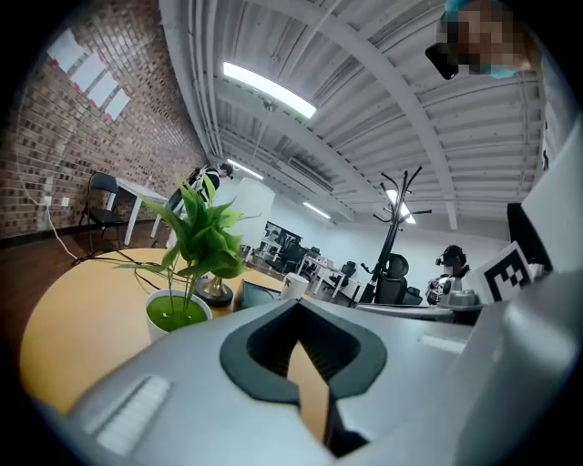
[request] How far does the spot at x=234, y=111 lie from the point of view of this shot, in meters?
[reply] 2.200 meters or so.
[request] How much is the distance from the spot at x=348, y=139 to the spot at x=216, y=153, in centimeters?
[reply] About 378.9 centimeters.
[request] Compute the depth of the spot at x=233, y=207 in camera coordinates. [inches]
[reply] Estimated at 13.5 inches.
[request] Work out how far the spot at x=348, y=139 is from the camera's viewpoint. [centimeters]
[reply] I'd say 199.7 centimeters.
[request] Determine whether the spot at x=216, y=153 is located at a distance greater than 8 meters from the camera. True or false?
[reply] false
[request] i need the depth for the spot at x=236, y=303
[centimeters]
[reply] Around 36.8 centimeters.
